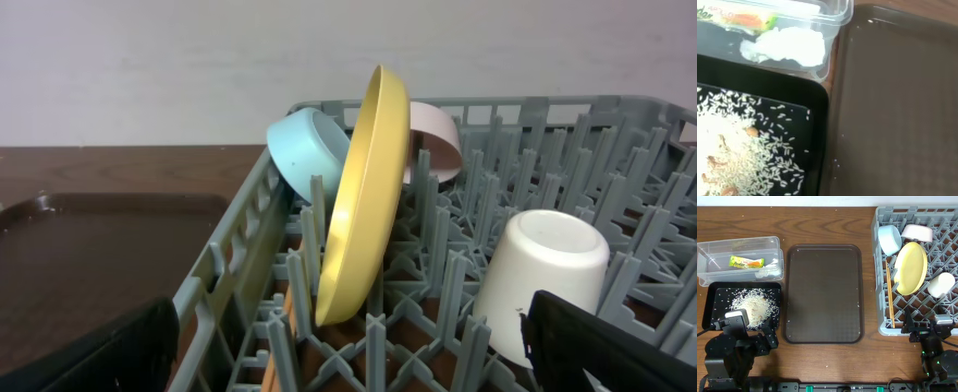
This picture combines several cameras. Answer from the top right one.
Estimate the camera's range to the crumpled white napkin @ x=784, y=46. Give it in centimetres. 37.7 cm
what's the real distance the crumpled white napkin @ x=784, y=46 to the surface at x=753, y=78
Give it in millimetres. 52 mm
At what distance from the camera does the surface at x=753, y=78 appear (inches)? 14.1 in
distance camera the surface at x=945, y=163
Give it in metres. 0.378 m
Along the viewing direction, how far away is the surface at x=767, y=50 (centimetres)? 38.3 cm
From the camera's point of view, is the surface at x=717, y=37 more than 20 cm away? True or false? true
